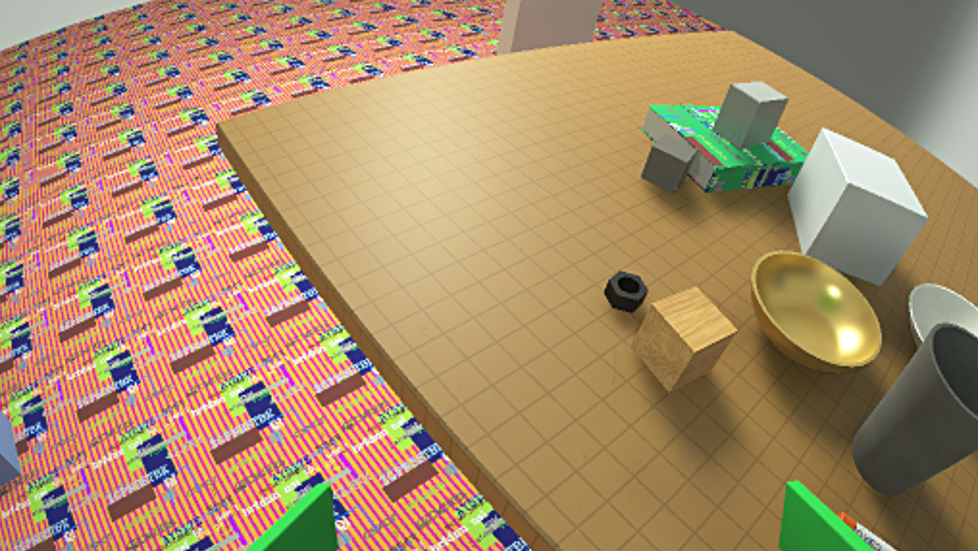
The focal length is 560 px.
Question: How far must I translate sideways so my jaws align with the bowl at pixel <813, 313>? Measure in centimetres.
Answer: 21.3 centimeters right to line up with the bowl at pixel <813, 313>.

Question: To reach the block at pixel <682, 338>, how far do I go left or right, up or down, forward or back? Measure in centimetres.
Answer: It needs 7.4 centimeters right, 1.4 centimeters up and 21.2 centimeters forward.

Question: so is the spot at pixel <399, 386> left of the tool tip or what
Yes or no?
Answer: yes

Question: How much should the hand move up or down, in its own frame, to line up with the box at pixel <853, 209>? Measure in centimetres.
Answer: Should be 10.9 centimeters up.

